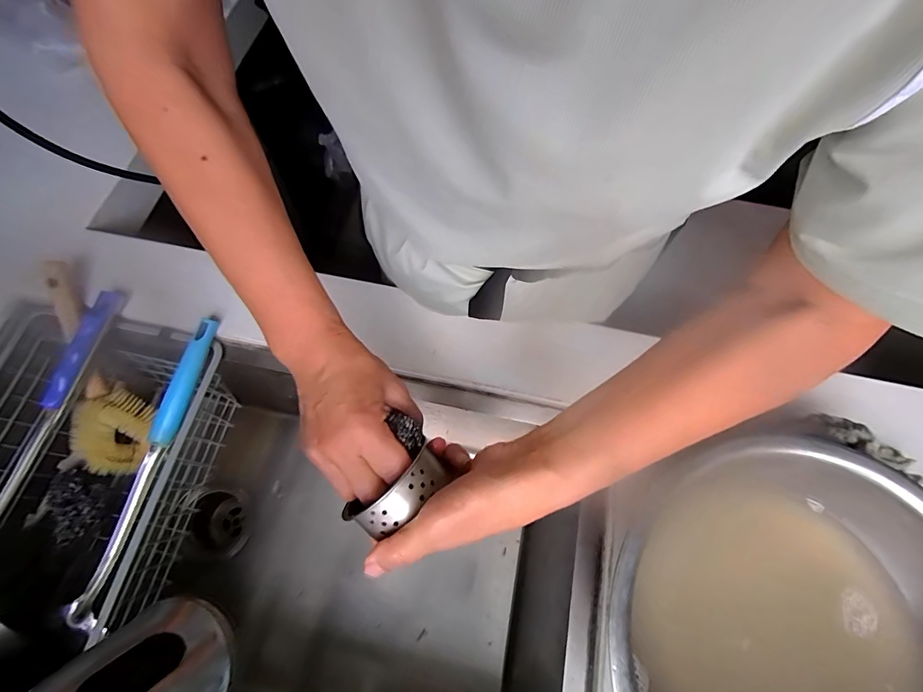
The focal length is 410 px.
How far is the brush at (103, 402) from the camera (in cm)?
44.1
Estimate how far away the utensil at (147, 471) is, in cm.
40.7
